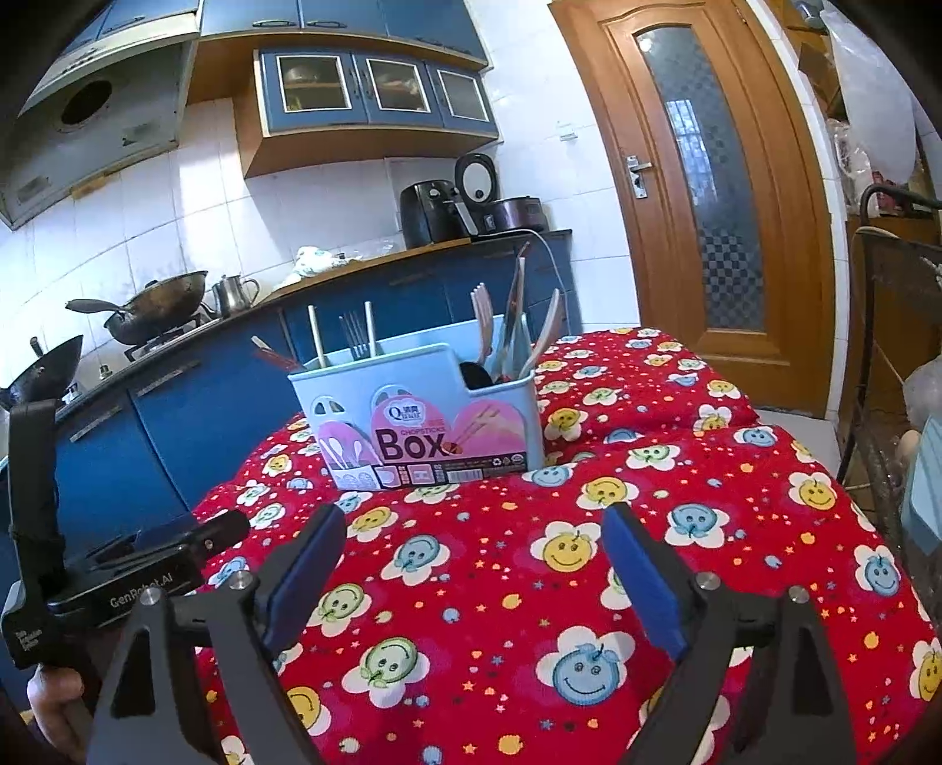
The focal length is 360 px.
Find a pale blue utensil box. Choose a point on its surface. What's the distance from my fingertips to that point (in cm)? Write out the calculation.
Where the fingertips would meet: pixel (475, 508), depth ≈ 12.9 cm
Pale blue utensil box: pixel (417, 365), depth ≈ 23.6 cm
Forward = object depth − fingertip depth = 23.6 − 12.9 = 10.7 cm
Right of the fingertips ≈ -3.8 cm
Down from the fingertips ≈ -6.5 cm
Distance = √(forward² + right² + down²) = √(10.7² + (-3.8)² + (-6.5)²) = 13.1 cm
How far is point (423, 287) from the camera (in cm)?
94.3
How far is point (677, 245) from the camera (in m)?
1.114
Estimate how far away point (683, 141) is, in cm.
87.8
